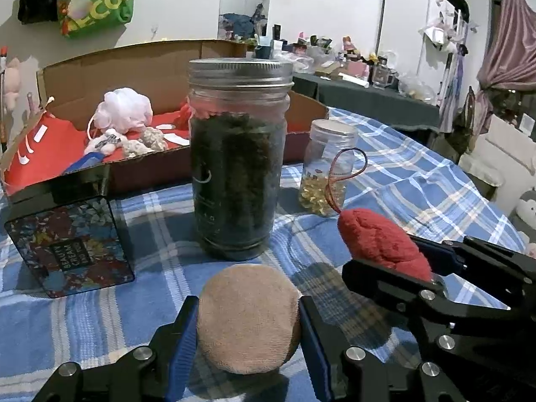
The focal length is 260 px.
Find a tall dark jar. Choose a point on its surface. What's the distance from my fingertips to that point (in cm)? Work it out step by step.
Where the fingertips would meet: at (246, 304), depth ≈ 13.1 cm
Tall dark jar: at (239, 99), depth ≈ 11.1 cm
Forward = object depth - fingertip depth = 11.1 - 13.1 = -2.0 cm
Right of the fingertips ≈ -0.4 cm
Down from the fingertips ≈ -9.9 cm
Total distance = √(forward² + right² + down²) = √((-2.0)² + (-0.4)² + (-9.9)²) = 10.1 cm
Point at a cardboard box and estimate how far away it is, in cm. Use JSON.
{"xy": [154, 68], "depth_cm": 36.0}
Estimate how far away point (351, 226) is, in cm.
13.9
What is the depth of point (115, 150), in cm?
29.5
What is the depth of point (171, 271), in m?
0.168
